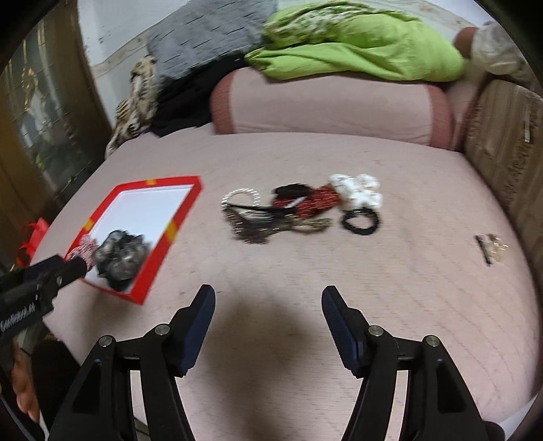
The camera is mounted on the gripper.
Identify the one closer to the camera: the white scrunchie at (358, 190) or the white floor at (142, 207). The white scrunchie
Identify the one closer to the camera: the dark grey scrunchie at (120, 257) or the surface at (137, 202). The dark grey scrunchie at (120, 257)
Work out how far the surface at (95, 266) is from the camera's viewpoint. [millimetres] ~234 mm
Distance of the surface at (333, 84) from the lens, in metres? ~0.449 m
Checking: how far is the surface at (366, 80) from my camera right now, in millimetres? ~418 mm
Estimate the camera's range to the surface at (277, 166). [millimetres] ~412 mm
